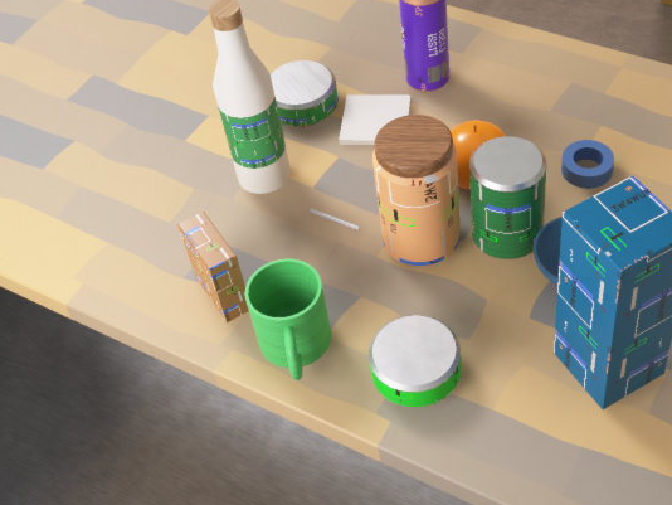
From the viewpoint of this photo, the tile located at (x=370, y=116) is 121.5 cm away.
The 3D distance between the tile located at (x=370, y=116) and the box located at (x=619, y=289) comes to 48.3 cm.
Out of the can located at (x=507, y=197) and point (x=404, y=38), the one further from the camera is point (x=404, y=38).
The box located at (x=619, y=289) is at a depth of 80.7 cm.
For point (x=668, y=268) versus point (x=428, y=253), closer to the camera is point (x=668, y=268).
